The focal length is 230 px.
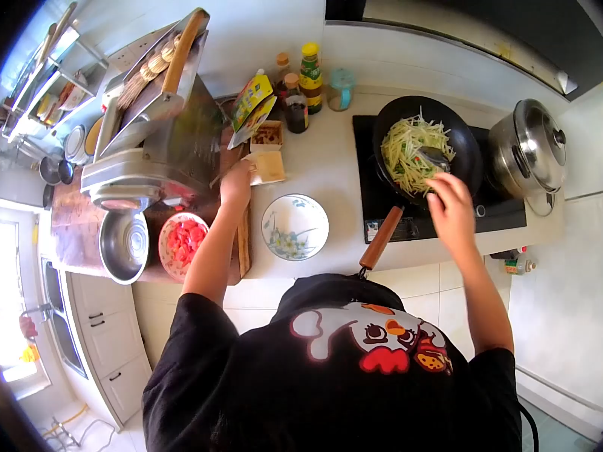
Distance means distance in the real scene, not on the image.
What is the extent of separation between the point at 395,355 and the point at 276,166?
0.534 metres

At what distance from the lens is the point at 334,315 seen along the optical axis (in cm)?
24.1

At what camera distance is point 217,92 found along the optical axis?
630 millimetres

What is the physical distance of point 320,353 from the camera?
7.90 inches

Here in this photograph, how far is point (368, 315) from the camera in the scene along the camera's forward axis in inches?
9.60

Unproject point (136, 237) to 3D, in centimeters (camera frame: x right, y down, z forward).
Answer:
(-54.7, 4.1, 62.3)

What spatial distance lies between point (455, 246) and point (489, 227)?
2.096 feet

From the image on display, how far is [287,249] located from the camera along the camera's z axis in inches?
24.96

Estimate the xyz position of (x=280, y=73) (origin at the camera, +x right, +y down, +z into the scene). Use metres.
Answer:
(-0.062, -0.393, 0.507)

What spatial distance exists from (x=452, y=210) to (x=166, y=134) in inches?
20.30

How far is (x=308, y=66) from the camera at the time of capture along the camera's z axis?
0.467 meters

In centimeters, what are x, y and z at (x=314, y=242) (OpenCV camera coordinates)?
(3.6, 4.5, 63.2)

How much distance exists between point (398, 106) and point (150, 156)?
0.622m

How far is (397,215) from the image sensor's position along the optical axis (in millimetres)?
466

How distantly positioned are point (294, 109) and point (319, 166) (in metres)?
0.187

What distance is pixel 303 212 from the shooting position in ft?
2.126

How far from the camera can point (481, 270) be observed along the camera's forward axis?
0.285 metres
